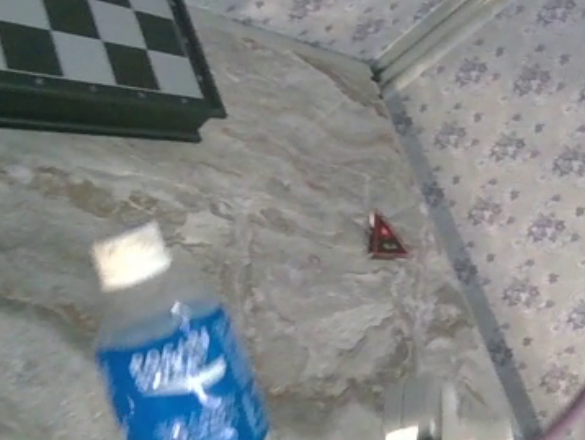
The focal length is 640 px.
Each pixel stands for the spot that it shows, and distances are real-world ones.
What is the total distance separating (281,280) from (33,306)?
0.712 feet

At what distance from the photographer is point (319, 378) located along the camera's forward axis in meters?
0.54

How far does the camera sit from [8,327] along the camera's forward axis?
1.289 ft

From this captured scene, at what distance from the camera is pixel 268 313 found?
1.755 ft

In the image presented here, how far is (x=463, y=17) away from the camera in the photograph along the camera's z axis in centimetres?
83.4

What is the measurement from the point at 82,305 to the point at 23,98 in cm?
14.2

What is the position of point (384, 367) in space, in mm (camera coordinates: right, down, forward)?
(88, 139, 598)

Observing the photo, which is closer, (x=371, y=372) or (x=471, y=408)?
(x=371, y=372)

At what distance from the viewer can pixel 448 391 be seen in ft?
0.89

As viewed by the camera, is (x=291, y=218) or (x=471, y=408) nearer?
(x=291, y=218)

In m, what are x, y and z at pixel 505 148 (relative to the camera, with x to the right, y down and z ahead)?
(0.273, -0.092, 0.808)

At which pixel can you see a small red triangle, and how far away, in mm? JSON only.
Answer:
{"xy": [383, 239], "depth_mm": 687}

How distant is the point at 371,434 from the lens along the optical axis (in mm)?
545

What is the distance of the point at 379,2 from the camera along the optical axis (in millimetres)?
794

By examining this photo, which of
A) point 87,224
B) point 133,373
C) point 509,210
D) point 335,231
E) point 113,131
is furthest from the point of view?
point 509,210

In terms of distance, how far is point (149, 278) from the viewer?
281mm

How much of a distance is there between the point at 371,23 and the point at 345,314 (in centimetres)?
41.5

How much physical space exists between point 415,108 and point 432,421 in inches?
27.71
